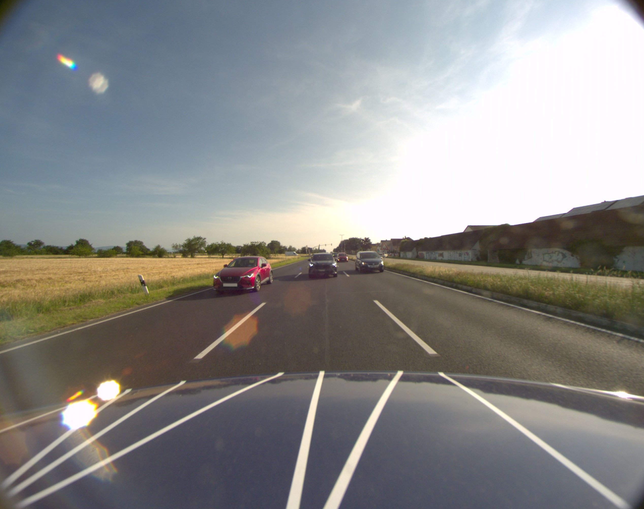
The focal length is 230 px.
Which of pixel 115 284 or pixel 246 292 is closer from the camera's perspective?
pixel 246 292

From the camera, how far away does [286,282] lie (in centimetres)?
1390

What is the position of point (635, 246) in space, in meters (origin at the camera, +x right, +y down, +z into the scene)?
(28.79, -0.72, 21.22)

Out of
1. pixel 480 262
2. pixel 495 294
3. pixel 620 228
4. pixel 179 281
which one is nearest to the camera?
pixel 495 294

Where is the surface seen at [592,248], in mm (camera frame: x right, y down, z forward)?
(28133, -631, 24032)

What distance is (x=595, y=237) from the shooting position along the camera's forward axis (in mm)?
24910

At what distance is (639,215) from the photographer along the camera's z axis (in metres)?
22.5

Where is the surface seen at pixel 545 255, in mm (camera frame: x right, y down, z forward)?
(29179, 175, 30219)

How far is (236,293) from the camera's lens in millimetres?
9015

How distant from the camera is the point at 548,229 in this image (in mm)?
31752

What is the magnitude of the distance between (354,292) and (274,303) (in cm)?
355

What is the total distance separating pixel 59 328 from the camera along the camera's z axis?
5518 millimetres

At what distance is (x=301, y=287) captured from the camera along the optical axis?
37.9ft

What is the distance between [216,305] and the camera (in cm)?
791

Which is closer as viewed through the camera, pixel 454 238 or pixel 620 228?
pixel 620 228

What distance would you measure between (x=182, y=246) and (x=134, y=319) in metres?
78.1

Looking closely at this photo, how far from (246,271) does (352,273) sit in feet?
33.1

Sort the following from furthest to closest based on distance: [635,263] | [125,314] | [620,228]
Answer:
[620,228]
[635,263]
[125,314]

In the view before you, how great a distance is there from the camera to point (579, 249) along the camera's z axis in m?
25.1

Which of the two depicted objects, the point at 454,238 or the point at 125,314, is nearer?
the point at 125,314

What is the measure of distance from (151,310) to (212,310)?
2059mm

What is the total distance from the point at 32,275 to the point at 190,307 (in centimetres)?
2000

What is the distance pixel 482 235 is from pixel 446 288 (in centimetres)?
4481
